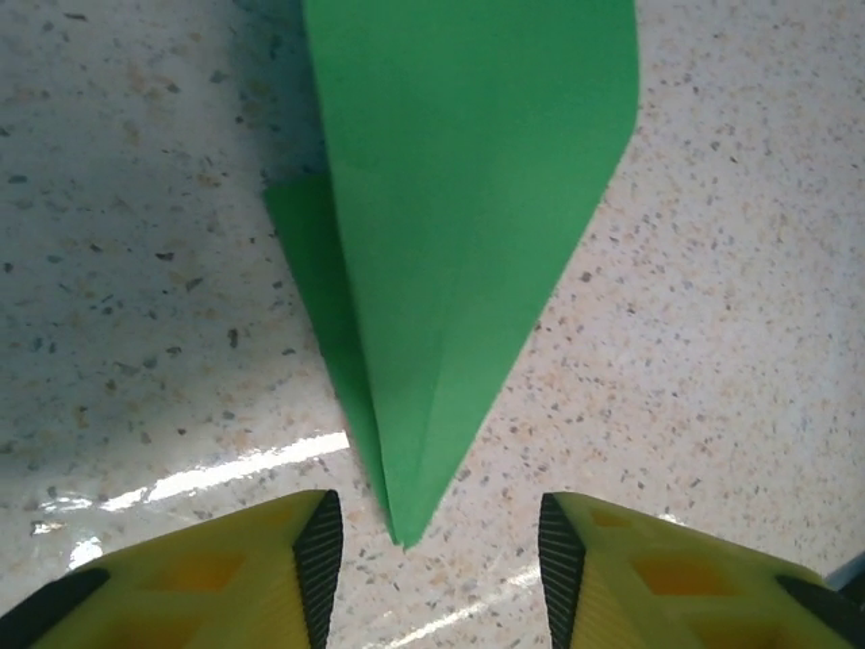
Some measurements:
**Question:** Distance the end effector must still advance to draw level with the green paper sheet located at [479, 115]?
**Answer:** 72 millimeters ahead.

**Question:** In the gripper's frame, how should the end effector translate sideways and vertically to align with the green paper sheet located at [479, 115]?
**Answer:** Move the gripper 9 millimeters right and 60 millimeters up.

